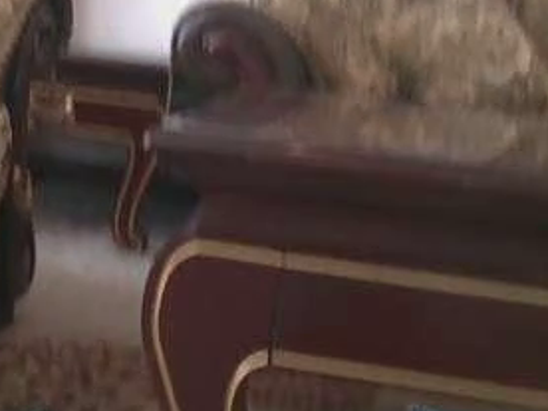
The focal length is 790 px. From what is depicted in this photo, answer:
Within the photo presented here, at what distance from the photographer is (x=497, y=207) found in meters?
0.647

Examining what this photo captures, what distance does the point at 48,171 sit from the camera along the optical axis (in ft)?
9.042

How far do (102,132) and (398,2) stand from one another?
968mm

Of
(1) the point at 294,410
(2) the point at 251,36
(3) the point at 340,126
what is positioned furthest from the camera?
(2) the point at 251,36

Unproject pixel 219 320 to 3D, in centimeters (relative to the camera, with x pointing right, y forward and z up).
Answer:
(-5.0, 70.9, -10.5)

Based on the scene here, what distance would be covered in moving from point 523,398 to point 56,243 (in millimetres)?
1591

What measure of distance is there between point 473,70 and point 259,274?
1582mm

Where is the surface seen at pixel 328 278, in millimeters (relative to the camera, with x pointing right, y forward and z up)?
(46, 690, -65)

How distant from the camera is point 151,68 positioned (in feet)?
6.294

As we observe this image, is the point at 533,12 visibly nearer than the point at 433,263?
No

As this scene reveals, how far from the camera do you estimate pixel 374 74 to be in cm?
196.8

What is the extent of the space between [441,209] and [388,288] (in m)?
0.084

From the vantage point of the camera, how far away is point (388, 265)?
0.683 metres

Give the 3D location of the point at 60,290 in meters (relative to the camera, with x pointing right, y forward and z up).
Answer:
(-0.478, 1.709, -0.191)

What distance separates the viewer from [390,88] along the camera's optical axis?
6.730 feet

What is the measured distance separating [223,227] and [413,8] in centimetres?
176.4

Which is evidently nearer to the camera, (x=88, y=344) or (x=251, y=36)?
(x=88, y=344)

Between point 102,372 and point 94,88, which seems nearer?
point 102,372

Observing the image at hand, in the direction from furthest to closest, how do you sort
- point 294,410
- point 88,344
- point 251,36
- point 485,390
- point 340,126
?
1. point 251,36
2. point 88,344
3. point 294,410
4. point 340,126
5. point 485,390

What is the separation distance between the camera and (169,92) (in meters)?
1.923

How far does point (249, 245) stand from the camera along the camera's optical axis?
27.18 inches

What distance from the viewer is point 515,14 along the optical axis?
2.372m

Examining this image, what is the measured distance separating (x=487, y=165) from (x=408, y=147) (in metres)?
0.078
